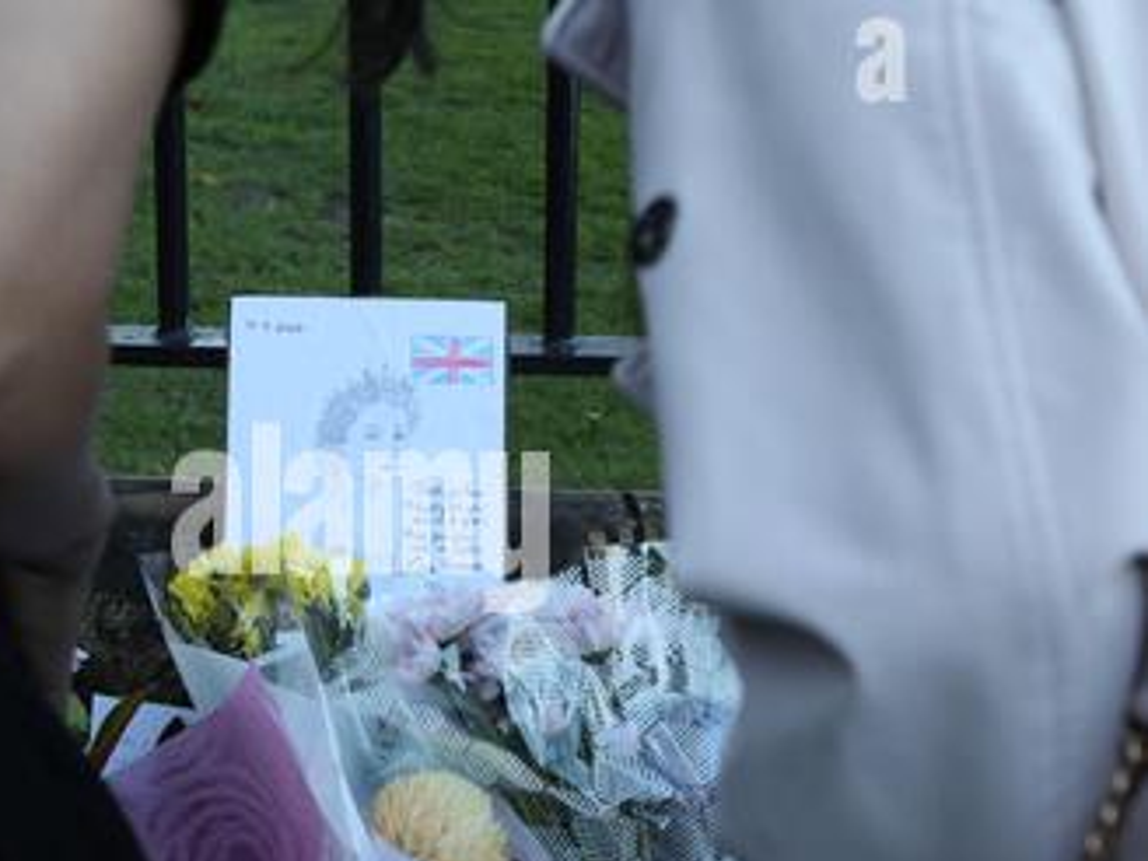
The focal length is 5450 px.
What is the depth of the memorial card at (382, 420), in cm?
430.5
